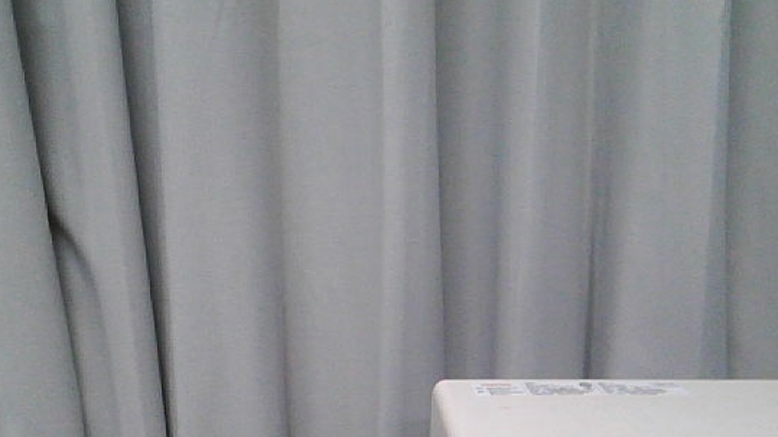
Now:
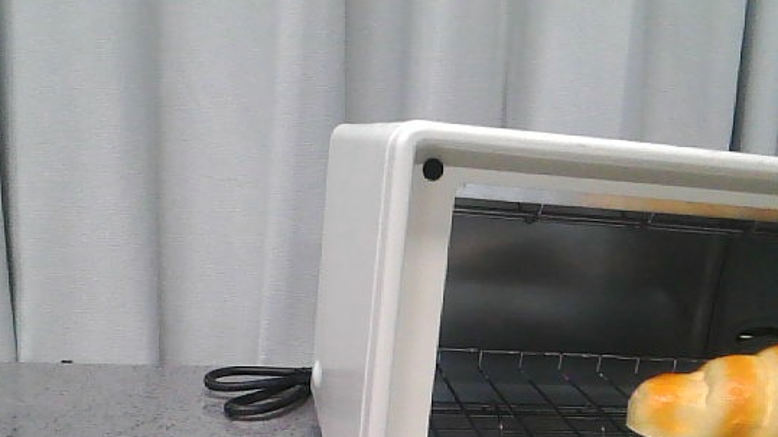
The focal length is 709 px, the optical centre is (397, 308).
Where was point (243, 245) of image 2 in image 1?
[357, 421]
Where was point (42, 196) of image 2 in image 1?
[194, 402]
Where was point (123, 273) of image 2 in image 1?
out of view
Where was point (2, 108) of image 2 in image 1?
[160, 335]
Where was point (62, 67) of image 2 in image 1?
[206, 300]
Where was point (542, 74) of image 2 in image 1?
[623, 253]
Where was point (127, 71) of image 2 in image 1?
[258, 296]
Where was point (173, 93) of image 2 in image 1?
[295, 302]
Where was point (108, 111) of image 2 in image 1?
[244, 330]
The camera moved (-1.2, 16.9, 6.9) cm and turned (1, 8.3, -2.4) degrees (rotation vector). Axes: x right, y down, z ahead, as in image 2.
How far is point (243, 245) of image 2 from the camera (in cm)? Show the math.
In image 1: (357, 421)
Lens distortion: small
Corrected for the turn = (357, 421) rotated by (-1, -8.3, 2.4) degrees = (247, 432)
Parallax in y = 432 - 245 = 187 px
Pixels from centre = 432 - 308 = 124 px
Depth = (focal length × move down - pixels from centre × move ahead) / parallax = (709 × 16.9 - 124 × 6.9) / 187 = (11982.1 - 855.6) / 187 = 11126.5 / 187 = 59.5 cm
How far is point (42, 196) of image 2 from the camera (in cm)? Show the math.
In image 1: (194, 402)
Lens distortion: small
Corrected for the turn = (194, 402) rotated by (-1, -8.3, 2.4) degrees = (72, 409)
Parallax in y = 409 - 196 = 213 px
Pixels from centre = 409 - 308 = 101 px
Depth = (focal length × move down - pixels from centre × move ahead) / parallax = (709 × 16.9 - 101 × 6.9) / 213 = (11982.1 - 696.9) / 213 = 11285.2 / 213 = 53.0 cm
